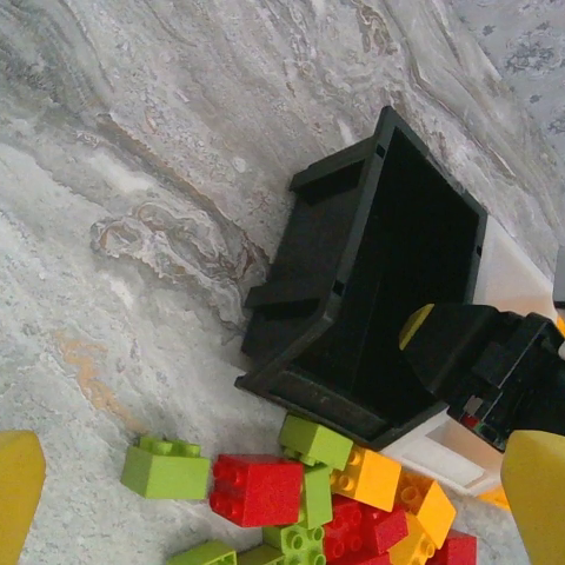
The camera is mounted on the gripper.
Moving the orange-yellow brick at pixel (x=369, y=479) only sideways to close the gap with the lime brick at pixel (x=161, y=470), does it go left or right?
left
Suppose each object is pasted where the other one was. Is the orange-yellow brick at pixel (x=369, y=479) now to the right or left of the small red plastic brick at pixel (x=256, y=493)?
left
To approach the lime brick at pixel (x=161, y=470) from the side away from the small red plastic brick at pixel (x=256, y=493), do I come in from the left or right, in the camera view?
left
